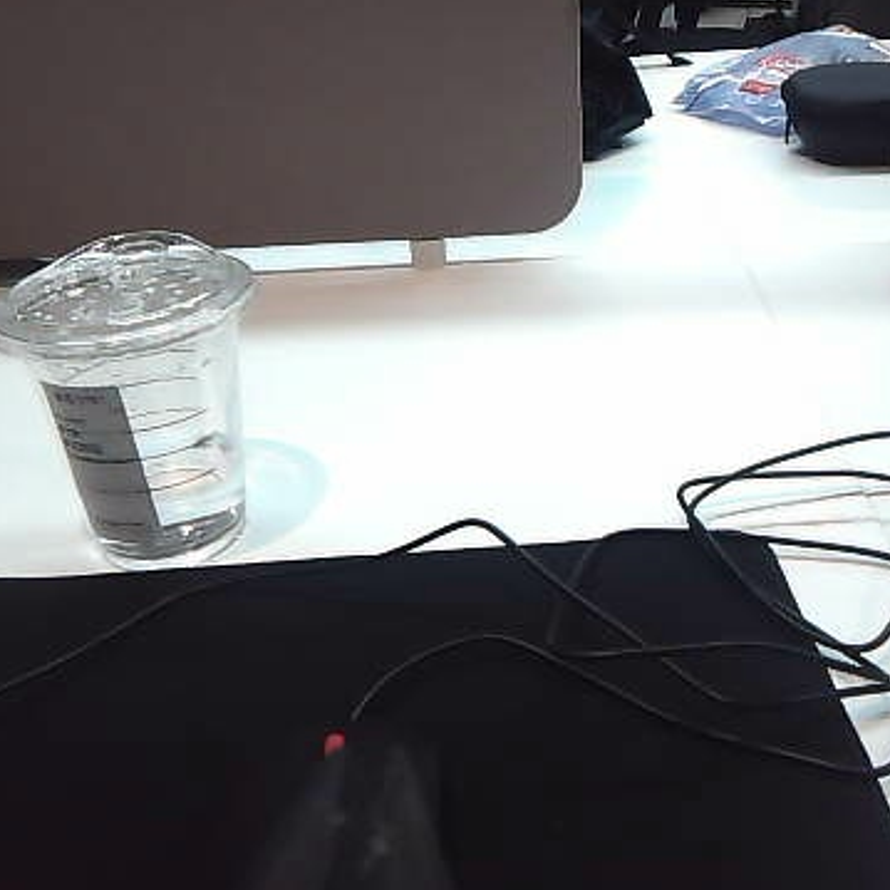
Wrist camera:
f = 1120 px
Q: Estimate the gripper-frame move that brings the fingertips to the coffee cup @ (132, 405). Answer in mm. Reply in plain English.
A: The fingertips will meet the coffee cup @ (132, 405) after a gripper-frame move of 121 millimetres left, 143 millimetres down and 272 millimetres forward.
